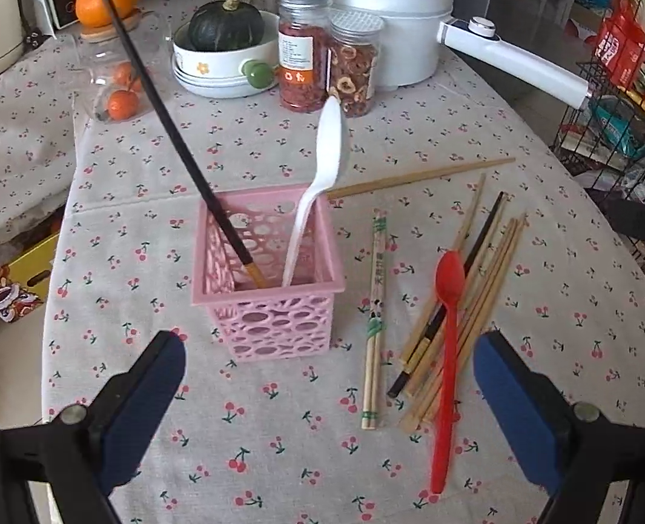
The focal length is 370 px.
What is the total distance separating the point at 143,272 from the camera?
11.53 inches

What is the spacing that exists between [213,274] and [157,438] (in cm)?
12.8

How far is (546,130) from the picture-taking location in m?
0.92

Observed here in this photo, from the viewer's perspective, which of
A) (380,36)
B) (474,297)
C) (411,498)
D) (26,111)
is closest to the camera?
(411,498)

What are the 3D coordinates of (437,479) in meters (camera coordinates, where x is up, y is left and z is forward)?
(-0.146, -0.075, 0.209)

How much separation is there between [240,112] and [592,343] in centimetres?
45.0

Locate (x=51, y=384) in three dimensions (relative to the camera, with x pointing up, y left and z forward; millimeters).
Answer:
(-103, 217, 230)

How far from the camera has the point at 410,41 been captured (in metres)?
0.39

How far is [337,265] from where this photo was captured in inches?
7.43

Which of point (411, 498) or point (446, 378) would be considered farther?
point (446, 378)

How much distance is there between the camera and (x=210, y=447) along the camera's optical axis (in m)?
0.22

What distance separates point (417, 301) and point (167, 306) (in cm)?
20.0

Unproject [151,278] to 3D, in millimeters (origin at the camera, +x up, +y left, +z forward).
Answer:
(-16, 144, 291)

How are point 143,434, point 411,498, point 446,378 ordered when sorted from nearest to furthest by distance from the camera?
point 143,434
point 411,498
point 446,378

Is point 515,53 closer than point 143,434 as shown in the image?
No

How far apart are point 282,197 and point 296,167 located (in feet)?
0.52

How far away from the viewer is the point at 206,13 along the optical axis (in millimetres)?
369

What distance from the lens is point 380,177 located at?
0.36 metres

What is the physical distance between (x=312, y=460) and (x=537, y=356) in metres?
0.19

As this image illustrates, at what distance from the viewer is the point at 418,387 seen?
0.810 feet

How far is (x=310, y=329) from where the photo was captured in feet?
0.74

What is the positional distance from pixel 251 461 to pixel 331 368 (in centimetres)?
8.7

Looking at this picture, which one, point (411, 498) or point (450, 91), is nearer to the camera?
point (411, 498)
